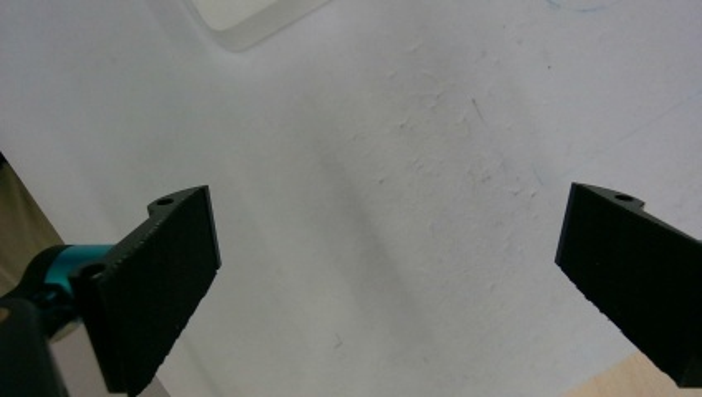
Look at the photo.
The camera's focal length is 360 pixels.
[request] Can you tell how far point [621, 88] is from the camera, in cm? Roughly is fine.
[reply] 21 centimetres
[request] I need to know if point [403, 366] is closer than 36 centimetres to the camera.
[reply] yes
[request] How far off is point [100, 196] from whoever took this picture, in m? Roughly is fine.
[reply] 0.20 metres
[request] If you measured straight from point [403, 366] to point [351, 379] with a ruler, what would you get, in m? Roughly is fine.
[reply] 0.03 metres
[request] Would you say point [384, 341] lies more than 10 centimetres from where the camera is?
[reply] yes
